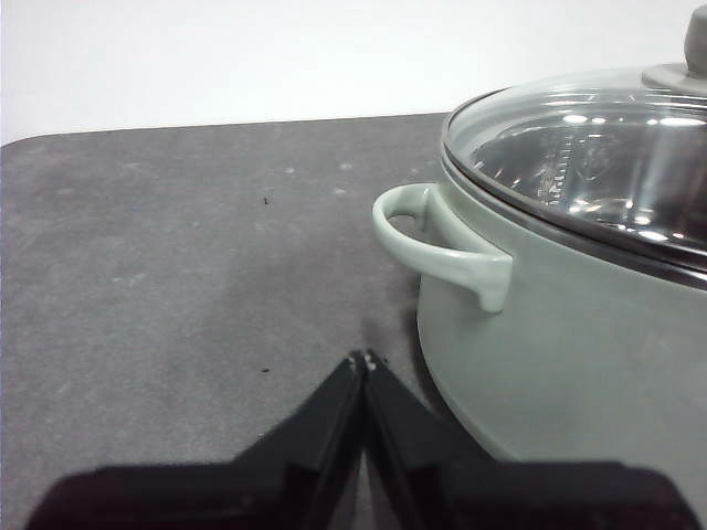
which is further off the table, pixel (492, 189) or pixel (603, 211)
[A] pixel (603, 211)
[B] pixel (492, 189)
[B]
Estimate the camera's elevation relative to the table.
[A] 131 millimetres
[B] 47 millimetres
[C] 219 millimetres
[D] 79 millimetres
[C]
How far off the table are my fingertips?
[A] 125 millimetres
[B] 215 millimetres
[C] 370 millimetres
[A]
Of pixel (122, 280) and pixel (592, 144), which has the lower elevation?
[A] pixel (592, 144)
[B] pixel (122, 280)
[B]
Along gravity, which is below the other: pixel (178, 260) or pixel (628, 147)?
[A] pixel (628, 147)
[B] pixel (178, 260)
[B]
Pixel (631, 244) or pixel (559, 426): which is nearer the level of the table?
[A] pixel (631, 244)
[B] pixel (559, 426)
[B]
